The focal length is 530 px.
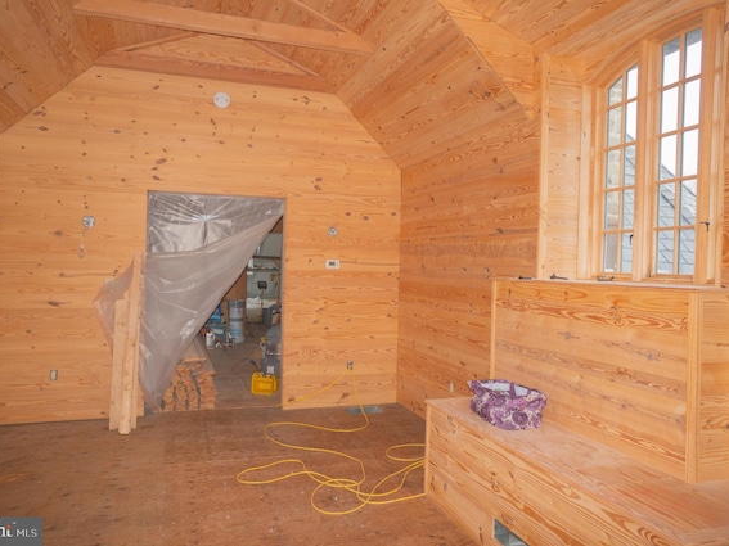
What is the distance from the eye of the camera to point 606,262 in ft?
10.0

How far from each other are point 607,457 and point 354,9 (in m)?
3.13

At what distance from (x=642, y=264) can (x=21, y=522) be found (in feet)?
11.1

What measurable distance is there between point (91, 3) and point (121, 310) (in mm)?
2194

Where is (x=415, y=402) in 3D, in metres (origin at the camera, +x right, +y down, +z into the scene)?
(0.46, 1.17, 4.76)

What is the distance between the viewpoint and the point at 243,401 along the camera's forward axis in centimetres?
502

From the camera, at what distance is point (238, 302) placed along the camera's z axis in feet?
27.4

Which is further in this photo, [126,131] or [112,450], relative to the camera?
[126,131]

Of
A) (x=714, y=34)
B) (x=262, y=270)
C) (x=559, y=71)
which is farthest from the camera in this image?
(x=262, y=270)

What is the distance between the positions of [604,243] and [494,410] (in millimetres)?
1259

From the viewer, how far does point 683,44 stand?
97.5 inches

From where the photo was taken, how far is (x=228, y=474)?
332 cm

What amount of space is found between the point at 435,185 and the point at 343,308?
145cm

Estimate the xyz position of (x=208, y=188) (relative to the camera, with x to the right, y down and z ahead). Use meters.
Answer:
(-1.37, -0.75, 4.66)

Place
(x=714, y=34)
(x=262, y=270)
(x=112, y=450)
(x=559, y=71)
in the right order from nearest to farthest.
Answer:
1. (x=714, y=34)
2. (x=559, y=71)
3. (x=112, y=450)
4. (x=262, y=270)

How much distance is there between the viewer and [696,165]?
2393 millimetres

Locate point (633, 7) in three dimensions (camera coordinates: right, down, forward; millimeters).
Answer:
(1251, -1239, 2454)

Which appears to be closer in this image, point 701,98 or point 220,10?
point 701,98

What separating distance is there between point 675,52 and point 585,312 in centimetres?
137

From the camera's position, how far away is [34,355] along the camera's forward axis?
426 cm

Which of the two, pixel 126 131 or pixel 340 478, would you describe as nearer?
pixel 340 478

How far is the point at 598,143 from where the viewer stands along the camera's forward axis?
3.06 meters

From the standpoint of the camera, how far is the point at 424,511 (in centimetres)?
286
